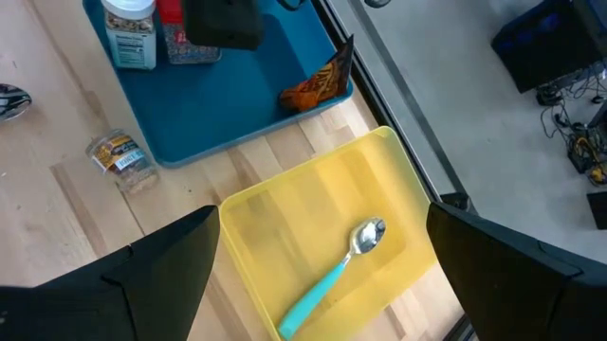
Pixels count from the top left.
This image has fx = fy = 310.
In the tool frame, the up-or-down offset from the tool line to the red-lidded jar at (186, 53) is 2 in up.
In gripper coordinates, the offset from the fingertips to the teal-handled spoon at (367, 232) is 3 in right, 7 in down and 10 in forward.
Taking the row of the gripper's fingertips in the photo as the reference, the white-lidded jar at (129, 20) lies above it.
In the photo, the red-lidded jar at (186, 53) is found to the left of the gripper.
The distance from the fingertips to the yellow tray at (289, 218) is 11 in.
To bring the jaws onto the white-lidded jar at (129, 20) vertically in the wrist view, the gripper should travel 3 in up.
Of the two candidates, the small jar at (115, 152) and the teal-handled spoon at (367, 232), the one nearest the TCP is the small jar.
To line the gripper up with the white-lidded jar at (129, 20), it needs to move 7 in left.
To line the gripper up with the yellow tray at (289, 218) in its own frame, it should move 1 in left and 6 in down.
